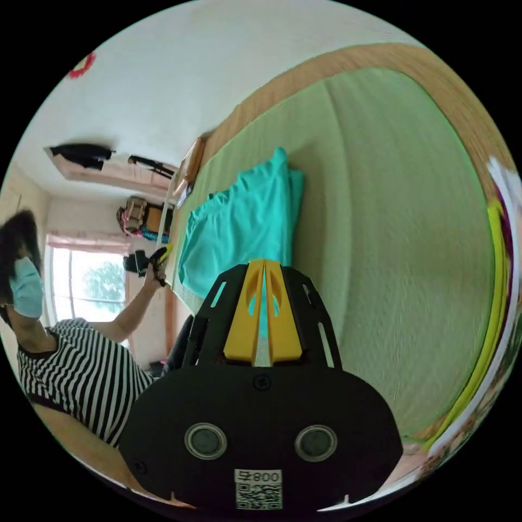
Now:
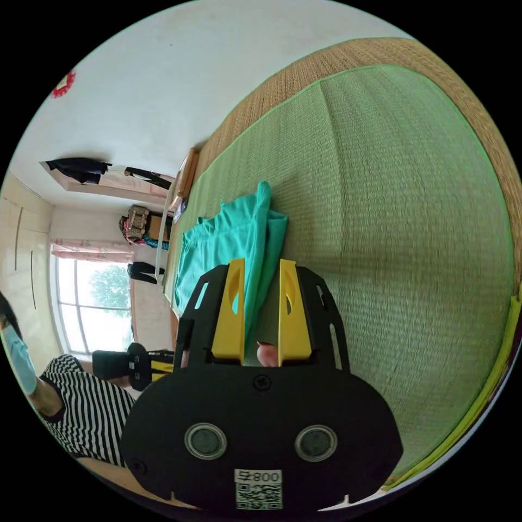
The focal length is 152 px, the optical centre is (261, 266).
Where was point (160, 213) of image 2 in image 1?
[159, 205]
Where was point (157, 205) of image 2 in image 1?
[156, 196]
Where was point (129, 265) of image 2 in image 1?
[124, 258]
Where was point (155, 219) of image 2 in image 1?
[154, 211]
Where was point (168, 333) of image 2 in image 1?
[163, 327]
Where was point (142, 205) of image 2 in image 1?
[141, 197]
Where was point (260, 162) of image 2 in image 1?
[276, 140]
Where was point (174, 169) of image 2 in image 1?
[178, 159]
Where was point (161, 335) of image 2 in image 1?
[155, 330]
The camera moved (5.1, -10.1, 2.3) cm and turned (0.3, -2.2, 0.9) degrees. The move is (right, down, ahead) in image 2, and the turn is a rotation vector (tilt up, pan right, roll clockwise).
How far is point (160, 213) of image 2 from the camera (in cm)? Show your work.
Match in image 1: (159, 205)
Lens distortion: too large to triangulate
Estimated depth ≈ 247.5 cm
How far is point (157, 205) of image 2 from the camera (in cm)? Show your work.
Match in image 1: (156, 196)
Lens distortion: too large to triangulate
Estimated depth ≈ 206.6 cm
